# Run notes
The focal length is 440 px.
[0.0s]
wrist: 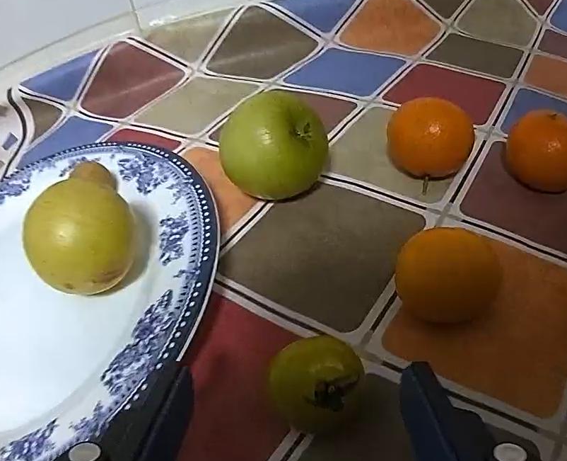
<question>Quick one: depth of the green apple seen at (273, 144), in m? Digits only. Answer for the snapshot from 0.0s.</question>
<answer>0.178</answer>
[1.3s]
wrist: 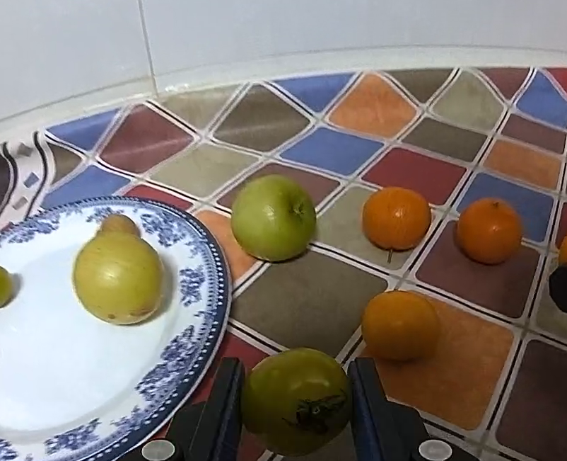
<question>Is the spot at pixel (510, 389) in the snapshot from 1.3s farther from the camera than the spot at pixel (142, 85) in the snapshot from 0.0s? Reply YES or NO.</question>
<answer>NO.</answer>
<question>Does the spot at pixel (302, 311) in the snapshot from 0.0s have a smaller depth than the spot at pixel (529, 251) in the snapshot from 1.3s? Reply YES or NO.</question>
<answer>YES.</answer>
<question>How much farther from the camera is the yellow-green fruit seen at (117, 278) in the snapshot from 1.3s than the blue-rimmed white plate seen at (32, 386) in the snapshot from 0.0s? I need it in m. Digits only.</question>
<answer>0.055</answer>
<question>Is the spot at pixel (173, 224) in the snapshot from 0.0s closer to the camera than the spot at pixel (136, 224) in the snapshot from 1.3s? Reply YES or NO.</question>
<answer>YES.</answer>
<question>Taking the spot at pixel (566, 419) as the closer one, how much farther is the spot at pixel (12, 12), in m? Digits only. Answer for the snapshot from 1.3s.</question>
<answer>0.145</answer>
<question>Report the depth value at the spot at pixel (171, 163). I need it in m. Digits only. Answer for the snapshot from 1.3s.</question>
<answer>0.367</answer>
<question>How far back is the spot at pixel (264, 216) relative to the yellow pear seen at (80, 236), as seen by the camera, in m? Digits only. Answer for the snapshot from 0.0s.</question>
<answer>0.045</answer>
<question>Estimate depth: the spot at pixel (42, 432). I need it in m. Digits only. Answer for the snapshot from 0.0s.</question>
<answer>0.128</answer>
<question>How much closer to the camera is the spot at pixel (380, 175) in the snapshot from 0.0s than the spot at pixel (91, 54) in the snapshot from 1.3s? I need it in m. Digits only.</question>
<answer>0.147</answer>
